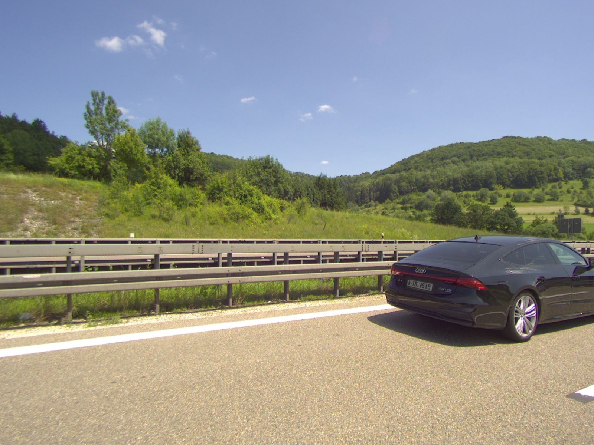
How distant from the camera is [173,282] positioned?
6.27 m

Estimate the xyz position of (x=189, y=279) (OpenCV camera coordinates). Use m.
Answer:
(-1.88, 0.96, 6.38)

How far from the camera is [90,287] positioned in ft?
18.5

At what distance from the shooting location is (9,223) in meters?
23.8

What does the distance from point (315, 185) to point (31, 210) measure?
172ft

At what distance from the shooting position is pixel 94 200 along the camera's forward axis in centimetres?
3042

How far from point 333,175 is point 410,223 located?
35.3 m

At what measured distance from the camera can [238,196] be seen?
119ft

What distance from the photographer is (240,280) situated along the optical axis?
6910 mm

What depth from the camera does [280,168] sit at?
206ft

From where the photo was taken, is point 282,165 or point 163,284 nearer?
point 163,284

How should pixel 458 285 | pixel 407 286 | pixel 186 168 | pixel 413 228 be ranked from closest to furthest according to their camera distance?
pixel 458 285 → pixel 407 286 → pixel 413 228 → pixel 186 168

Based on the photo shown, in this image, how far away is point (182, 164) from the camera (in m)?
48.6

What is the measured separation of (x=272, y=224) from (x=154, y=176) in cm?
1126

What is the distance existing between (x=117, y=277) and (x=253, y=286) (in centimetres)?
291

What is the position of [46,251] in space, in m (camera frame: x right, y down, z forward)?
(-3.83, 0.43, 5.57)

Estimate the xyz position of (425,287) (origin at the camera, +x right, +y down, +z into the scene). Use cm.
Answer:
(172, 84, 488)

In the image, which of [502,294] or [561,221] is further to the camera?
[561,221]

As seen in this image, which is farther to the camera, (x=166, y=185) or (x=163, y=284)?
(x=166, y=185)

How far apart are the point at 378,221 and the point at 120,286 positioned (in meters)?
37.8

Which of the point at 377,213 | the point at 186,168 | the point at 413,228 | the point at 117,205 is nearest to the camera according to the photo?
the point at 117,205

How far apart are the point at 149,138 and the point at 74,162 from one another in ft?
32.6

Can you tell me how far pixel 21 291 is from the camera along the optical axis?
5.19 m
